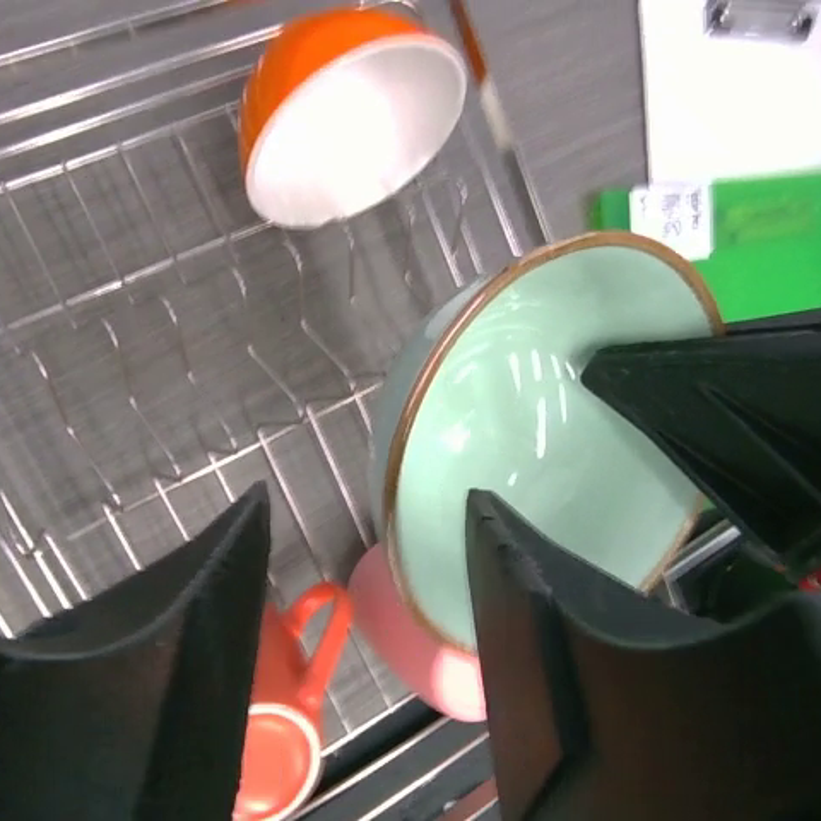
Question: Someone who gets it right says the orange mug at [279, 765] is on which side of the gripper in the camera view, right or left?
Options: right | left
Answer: left

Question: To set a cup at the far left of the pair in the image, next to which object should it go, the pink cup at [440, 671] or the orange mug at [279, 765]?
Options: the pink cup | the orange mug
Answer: the orange mug

